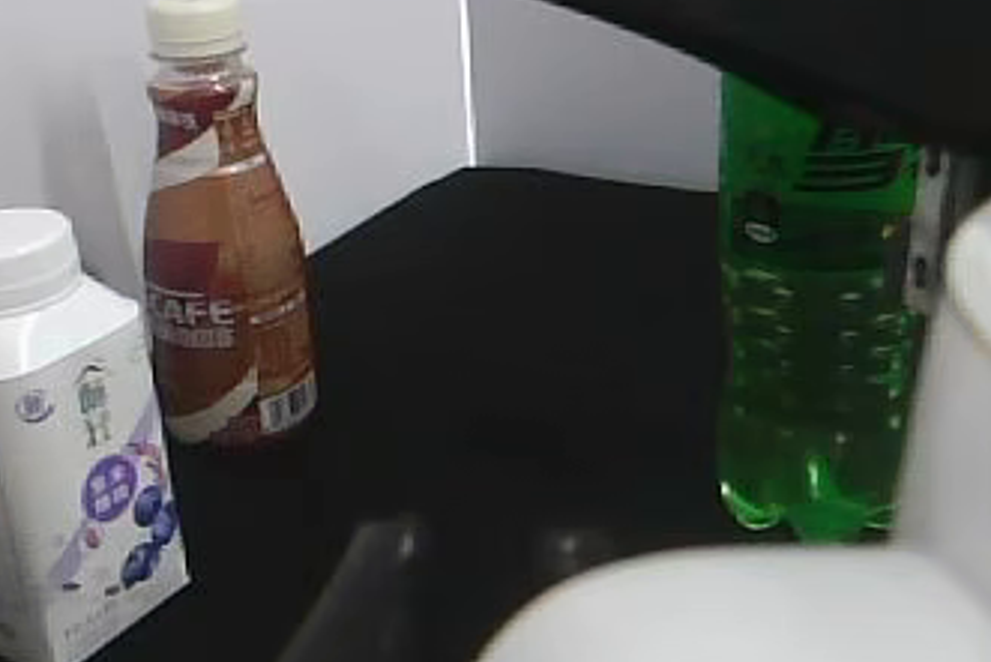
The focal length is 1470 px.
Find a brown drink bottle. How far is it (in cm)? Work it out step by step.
Location: (229, 226)
Endpoints: (146, 225), (292, 210)
Size in the image = sqrt((292 - 146)^2 + (225 - 210)^2) = 147 px
Real size ≈ 5.2 cm
Distance = focal length * real size / size in the image = 1470 * 5.2 / 147 = 52.0 cm
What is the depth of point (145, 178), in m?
0.60
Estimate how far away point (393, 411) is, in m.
0.55
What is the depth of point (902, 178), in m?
0.41
